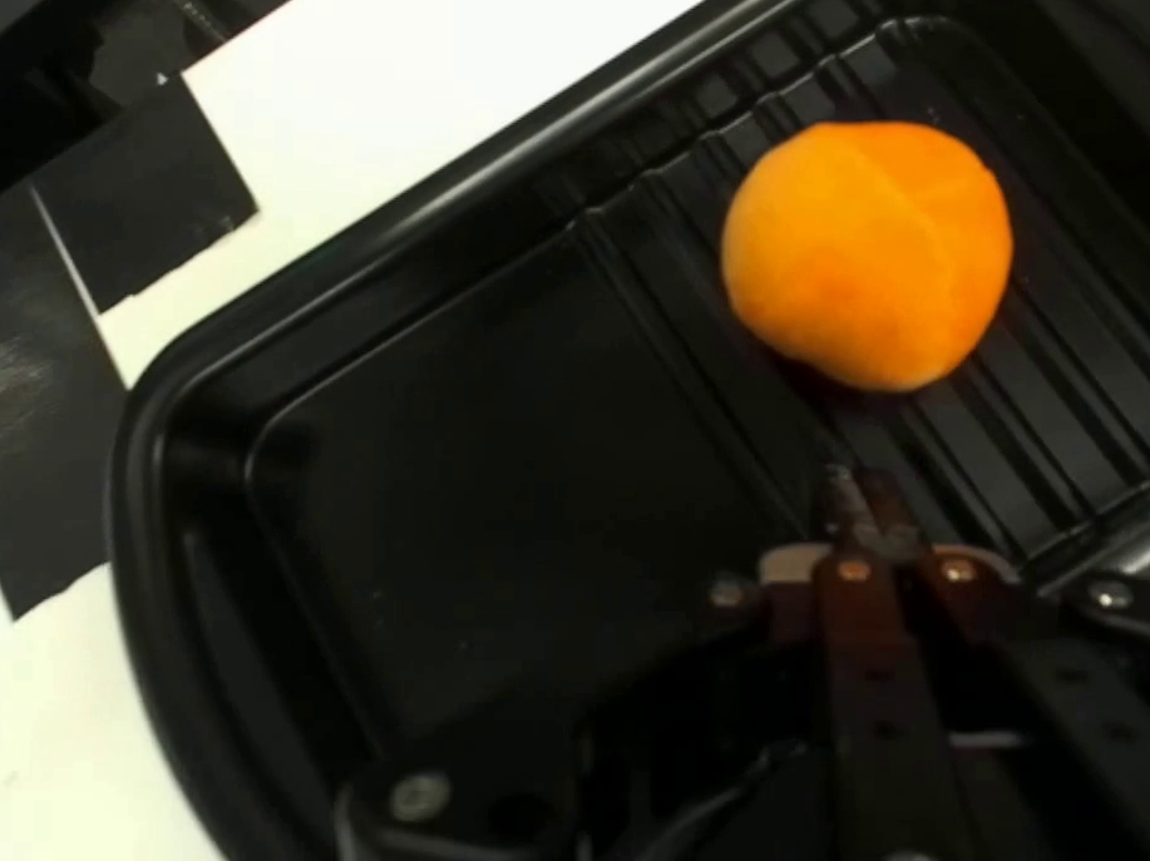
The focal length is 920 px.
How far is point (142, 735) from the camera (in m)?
0.214
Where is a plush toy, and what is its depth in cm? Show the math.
Pixel: (869, 256)
Endpoints: (742, 182), (997, 309)
Apparent size = sqrt((997 - 742)^2 + (309 - 182)^2) = 285 px
Actual size ≈ 5.7 cm
Depth = focal length * actual size / apparent size = 920 * 5.7 / 285 = 18.4 cm
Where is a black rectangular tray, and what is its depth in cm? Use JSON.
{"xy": [411, 498], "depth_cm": 21.3}
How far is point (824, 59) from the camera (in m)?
0.219
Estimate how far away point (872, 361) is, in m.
0.175
